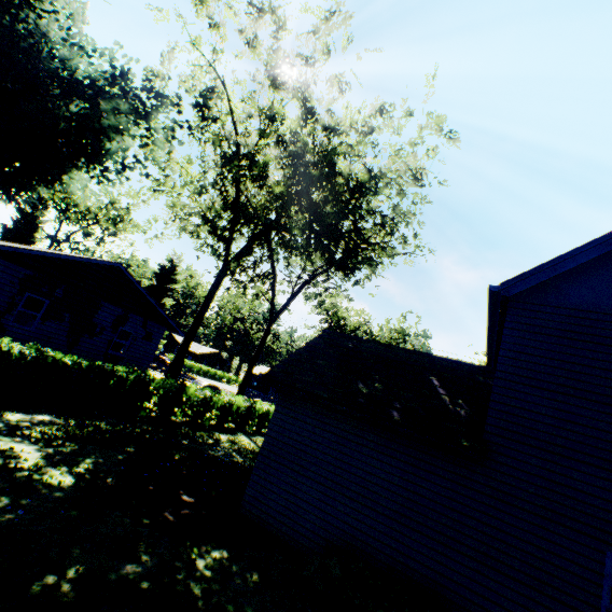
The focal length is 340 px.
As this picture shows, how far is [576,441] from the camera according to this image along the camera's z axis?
6.64m

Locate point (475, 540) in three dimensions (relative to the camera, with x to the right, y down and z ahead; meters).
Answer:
(3.25, 4.50, 6.74)

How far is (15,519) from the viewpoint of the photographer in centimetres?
544

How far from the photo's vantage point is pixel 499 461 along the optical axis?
703 centimetres

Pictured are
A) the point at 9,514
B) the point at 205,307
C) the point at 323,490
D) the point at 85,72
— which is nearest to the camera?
the point at 9,514

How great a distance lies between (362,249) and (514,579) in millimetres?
22148

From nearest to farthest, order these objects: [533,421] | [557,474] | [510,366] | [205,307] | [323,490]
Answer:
[557,474] < [533,421] < [510,366] < [323,490] < [205,307]

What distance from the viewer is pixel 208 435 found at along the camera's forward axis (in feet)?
54.9

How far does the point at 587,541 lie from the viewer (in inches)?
240

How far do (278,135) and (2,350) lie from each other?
52.5ft

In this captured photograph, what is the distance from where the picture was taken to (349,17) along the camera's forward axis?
53.4 ft

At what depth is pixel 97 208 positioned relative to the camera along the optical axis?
42.5 m

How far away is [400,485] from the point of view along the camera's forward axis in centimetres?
761

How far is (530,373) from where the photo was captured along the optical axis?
7.35 m

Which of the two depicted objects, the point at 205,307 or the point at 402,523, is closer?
the point at 402,523

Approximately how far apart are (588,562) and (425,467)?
2.87 metres

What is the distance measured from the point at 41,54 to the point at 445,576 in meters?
25.4

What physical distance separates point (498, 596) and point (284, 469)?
4.83 m

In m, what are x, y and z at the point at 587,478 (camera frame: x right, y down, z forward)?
(5.12, 3.14, 6.39)

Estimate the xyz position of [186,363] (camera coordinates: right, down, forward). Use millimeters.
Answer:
(-24402, 11667, 70211)

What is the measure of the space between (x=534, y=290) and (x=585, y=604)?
5720 millimetres

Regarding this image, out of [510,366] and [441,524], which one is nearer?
[441,524]

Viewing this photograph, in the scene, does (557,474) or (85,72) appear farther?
(85,72)
